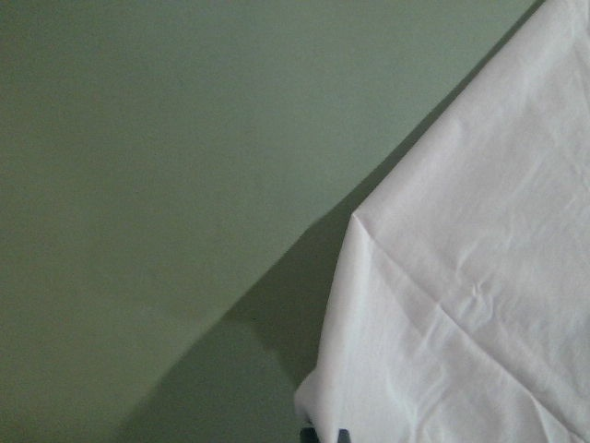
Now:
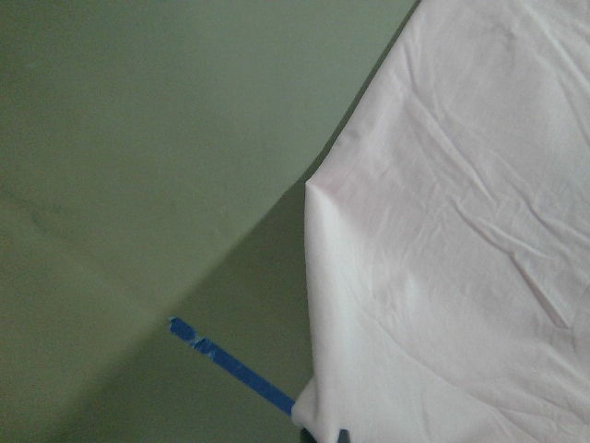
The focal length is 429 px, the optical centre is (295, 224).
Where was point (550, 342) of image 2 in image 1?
out of view
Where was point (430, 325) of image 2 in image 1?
out of view
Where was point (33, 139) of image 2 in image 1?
out of view
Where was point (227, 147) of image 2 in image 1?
[163, 223]
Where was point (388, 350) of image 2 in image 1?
out of view
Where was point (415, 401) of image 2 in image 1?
out of view
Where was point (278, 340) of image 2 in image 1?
out of view
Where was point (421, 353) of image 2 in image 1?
out of view
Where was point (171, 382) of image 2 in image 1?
out of view
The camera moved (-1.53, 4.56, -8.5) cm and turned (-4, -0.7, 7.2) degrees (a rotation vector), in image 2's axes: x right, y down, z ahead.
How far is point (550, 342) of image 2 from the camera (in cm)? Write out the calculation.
Same point in image 1: out of view, so can't triangulate
Estimated depth ≈ 32.3 cm
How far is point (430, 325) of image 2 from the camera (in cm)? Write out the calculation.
Same point in image 1: out of view, so can't triangulate
Estimated depth ≈ 31.0 cm
